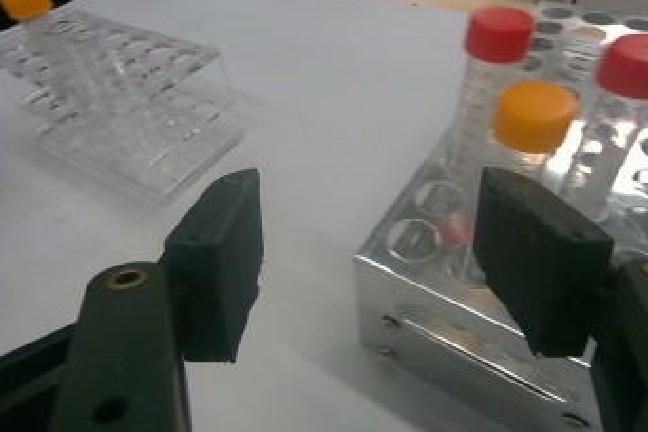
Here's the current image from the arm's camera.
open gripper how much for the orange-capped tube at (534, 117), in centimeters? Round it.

About 2 cm.

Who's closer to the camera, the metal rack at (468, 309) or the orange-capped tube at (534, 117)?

The orange-capped tube.

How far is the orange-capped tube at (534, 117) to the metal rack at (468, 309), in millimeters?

About 63 mm.

